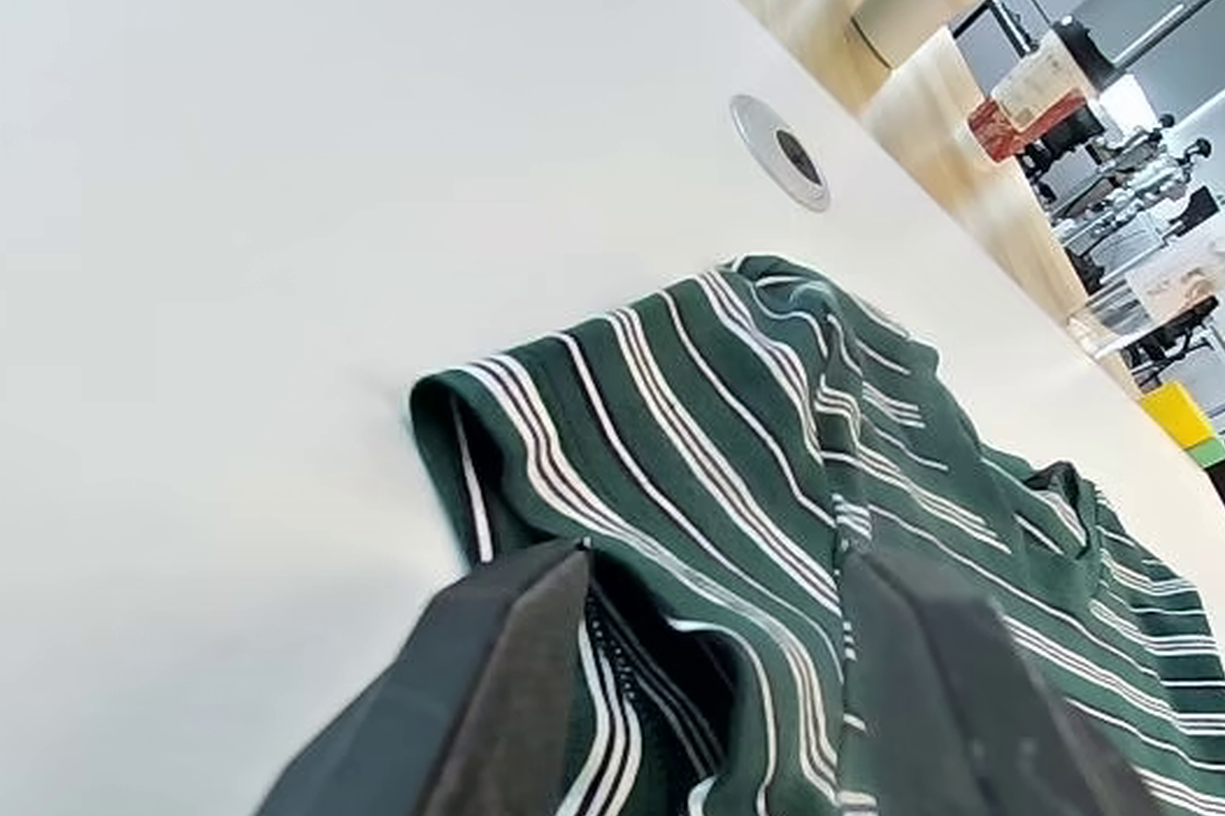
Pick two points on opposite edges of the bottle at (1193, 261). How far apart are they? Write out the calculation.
Physical size ≈ 5.5 cm
Endpoints: (1178, 238), (1212, 291)
Size in pixels = sqrt((1212 - 1178)^2 + (291 - 238)^2) = 63 px
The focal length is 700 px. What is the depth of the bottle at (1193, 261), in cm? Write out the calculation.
Distance from the camera = focal length * physical size / size in pixels = 700 * 5.5 / 63 = 61.1 cm
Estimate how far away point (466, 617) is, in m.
0.073
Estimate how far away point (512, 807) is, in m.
0.070
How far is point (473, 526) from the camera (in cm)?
12.0
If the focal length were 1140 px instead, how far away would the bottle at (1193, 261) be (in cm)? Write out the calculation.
Distance from the camera = focal length * physical size / size in pixels = 1140 * 5.5 / 63 = 99.5 cm
